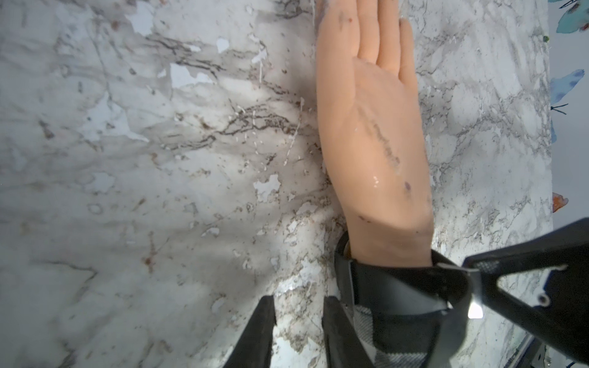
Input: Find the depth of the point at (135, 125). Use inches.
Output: The depth is 3.3in.
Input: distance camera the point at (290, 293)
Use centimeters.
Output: The point at (290, 293) sits about 11.9cm away.
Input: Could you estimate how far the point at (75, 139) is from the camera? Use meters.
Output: Roughly 0.075m from the viewpoint.
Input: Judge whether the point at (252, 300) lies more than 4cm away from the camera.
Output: yes
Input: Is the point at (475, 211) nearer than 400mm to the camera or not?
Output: yes
